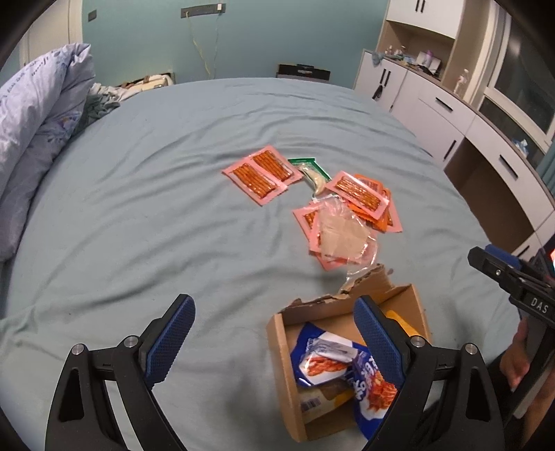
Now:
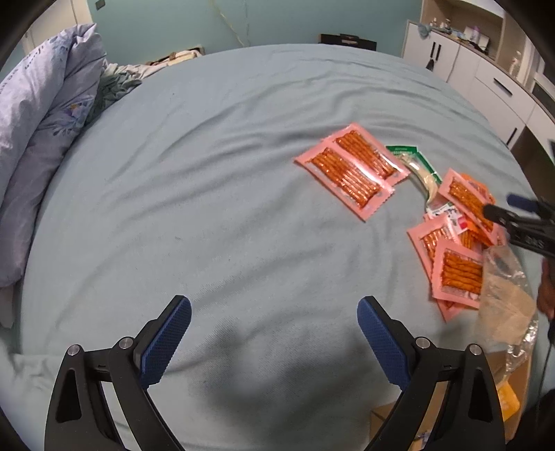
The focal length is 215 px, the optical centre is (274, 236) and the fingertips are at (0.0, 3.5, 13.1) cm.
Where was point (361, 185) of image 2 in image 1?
[263, 185]
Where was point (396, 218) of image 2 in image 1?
[286, 204]
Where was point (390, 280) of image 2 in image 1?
[275, 238]
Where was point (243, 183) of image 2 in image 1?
[187, 184]
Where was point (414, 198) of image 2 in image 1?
[305, 192]
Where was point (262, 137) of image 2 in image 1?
[203, 157]
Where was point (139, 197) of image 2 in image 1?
[120, 193]
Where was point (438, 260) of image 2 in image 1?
[315, 227]
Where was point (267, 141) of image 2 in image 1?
[206, 159]
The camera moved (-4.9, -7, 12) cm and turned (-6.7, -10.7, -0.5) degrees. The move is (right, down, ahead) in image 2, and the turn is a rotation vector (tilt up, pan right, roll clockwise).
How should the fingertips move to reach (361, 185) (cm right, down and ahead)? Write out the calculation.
In image 1: (263, 185)
Lens distortion: too large to triangulate
Estimated depth ≈ 21.8 cm
Right of the camera ≈ 9.5 cm
Down from the camera ≈ -5.6 cm
Offset = (right, down, depth) − fingertips = (9.5, -5.6, 21.8) − (0.0, 3.5, 13.1) = (9.5, -9.1, 8.7) cm
Between the fingers? no
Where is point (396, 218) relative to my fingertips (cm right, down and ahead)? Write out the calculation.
In image 1: (286, 204)
Lens distortion: too large to triangulate
Estimated depth ≈ 19.9 cm
Right of the camera ≈ 12.8 cm
Down from the camera ≈ -1.9 cm
Offset = (right, down, depth) − fingertips = (12.8, -1.9, 19.9) − (0.0, 3.5, 13.1) = (12.8, -5.4, 6.8) cm
Between the fingers? no
